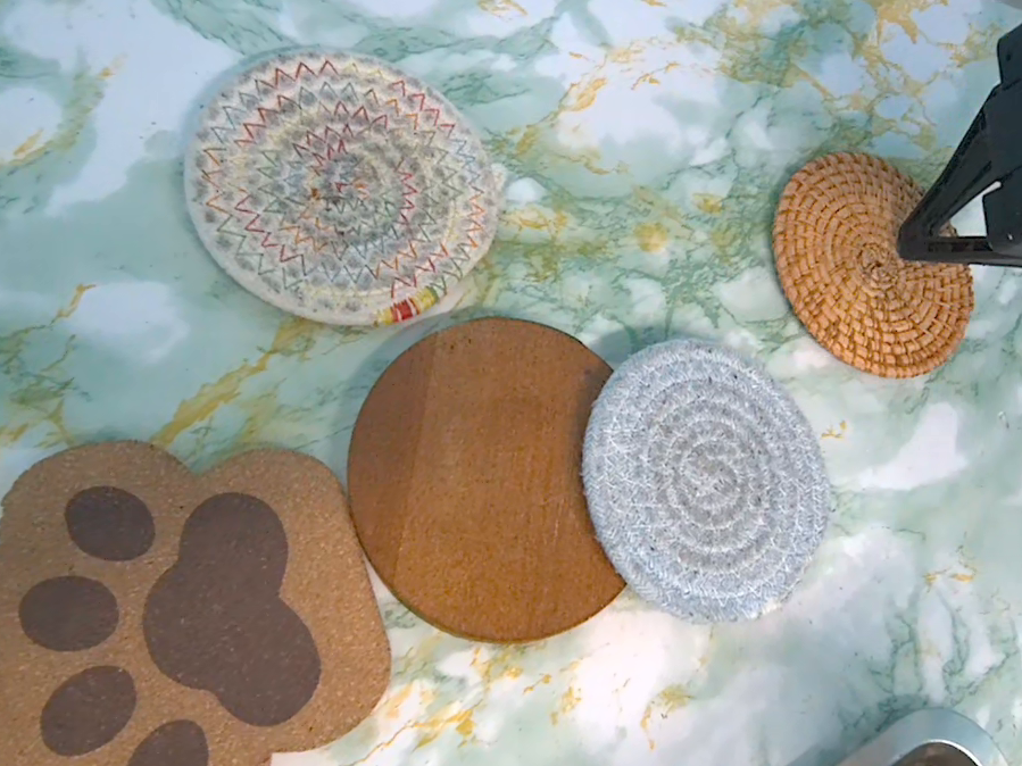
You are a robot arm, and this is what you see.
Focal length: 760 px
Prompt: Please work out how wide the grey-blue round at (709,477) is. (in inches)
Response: Approximately 4.1 inches

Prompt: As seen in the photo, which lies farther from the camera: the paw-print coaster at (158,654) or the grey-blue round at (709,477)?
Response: The grey-blue round

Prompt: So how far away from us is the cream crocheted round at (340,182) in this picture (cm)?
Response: Approximately 28.1 centimeters

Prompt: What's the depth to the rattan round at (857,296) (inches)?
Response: Approximately 13.6 inches

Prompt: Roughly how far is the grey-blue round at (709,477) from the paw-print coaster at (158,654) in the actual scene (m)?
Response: Approximately 0.189 meters

